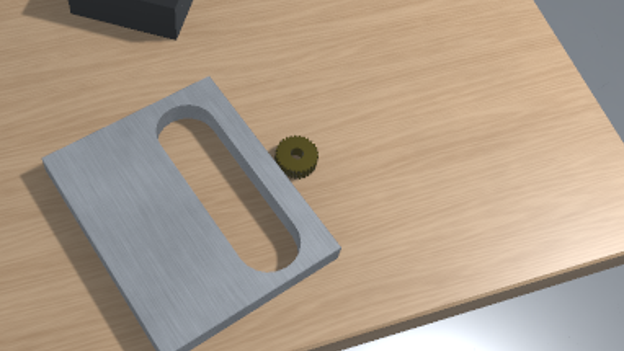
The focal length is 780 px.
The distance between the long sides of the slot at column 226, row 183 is 1.6 inches.
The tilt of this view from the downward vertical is 30°.
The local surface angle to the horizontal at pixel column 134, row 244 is 0°.
